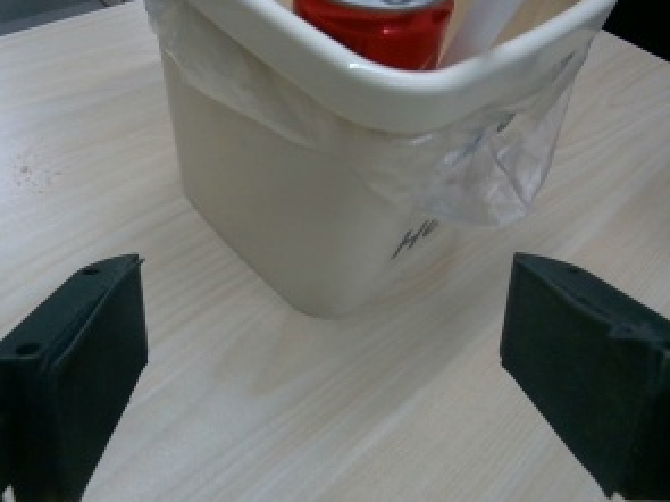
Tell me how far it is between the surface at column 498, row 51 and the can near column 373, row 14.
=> about 4.1 centimeters
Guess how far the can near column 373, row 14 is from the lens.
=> about 15.5 centimeters
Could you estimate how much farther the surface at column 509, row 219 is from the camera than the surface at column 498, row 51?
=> about 5.2 centimeters
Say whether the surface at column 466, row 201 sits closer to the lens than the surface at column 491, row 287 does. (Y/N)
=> Y
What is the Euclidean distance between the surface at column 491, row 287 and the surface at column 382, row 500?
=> about 13.7 centimeters
